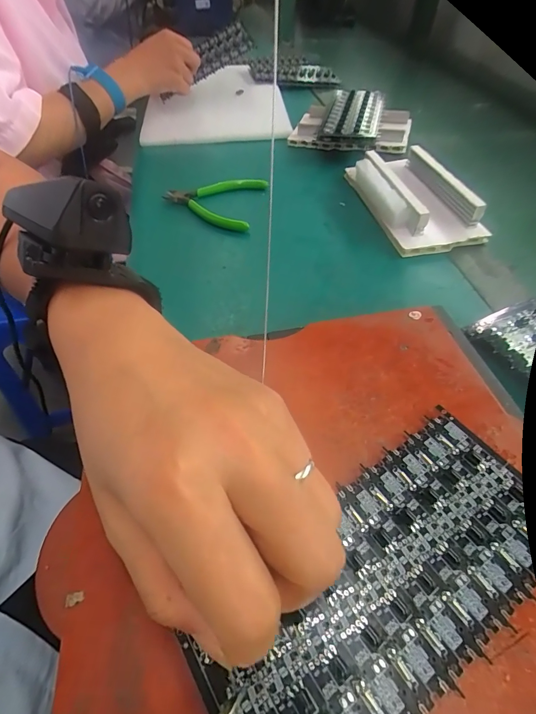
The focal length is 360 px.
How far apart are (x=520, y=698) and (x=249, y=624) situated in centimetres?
11.4

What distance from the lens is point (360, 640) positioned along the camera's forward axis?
0.139m

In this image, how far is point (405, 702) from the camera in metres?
0.128

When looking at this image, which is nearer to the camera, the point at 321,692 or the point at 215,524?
the point at 215,524

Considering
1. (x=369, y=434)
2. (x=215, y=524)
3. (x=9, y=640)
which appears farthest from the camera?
(x=9, y=640)

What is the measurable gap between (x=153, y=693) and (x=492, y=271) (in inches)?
14.94

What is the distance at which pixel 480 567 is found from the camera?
0.501 ft

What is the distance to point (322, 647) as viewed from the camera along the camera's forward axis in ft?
0.452

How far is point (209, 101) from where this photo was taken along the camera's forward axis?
0.569 metres

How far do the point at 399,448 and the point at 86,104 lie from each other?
56.9 centimetres

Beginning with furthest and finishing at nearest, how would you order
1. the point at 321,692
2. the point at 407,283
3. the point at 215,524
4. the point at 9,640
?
the point at 407,283 → the point at 9,640 → the point at 321,692 → the point at 215,524

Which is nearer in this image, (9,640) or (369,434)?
(369,434)

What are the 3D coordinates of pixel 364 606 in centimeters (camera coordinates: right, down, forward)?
(3.9, 10.0, 14.6)

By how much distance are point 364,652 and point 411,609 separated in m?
0.025

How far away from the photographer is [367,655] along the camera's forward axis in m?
0.136

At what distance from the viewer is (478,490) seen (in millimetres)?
173

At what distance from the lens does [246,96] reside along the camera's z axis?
0.588 metres

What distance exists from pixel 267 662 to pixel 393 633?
0.162 feet

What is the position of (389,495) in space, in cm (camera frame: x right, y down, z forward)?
(5.8, 6.6, 17.3)

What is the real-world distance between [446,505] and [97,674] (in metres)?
0.158

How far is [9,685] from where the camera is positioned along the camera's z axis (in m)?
0.215

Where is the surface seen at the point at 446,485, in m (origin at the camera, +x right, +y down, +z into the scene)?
(0.086, 0.061, 0.175)
